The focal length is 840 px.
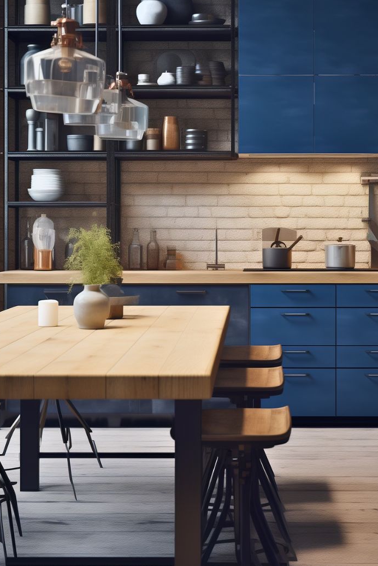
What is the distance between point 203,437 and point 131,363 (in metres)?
0.35

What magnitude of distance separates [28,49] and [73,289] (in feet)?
5.88

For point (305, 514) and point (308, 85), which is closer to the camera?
point (305, 514)

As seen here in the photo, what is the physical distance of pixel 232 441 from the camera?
8.93ft

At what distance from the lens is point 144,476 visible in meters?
4.46

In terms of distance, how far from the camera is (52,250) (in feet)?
19.1

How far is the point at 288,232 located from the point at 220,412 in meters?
3.20

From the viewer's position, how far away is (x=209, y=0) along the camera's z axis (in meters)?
6.01

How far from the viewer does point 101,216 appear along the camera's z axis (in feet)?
20.3

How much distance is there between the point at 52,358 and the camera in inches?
107

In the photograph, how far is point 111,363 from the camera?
2.62m

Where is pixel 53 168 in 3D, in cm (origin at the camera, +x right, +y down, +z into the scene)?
(-97, -82, 603)

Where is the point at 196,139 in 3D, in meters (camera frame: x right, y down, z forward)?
(0.05, -1.00, 5.80)

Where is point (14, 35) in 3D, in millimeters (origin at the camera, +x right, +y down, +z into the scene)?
(-1232, -1749, 5867)

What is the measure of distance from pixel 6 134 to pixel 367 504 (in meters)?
3.40

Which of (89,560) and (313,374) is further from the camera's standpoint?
(313,374)

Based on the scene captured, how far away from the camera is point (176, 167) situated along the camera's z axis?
20.2ft

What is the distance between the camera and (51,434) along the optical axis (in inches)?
216

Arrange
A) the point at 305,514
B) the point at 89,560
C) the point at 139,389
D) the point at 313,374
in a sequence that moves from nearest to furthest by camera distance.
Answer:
the point at 139,389 → the point at 89,560 → the point at 305,514 → the point at 313,374

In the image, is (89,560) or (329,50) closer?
(89,560)

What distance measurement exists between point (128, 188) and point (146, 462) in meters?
2.23

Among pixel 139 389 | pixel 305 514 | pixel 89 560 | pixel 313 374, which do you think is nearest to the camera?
pixel 139 389

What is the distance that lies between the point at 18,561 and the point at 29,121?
3.34 metres
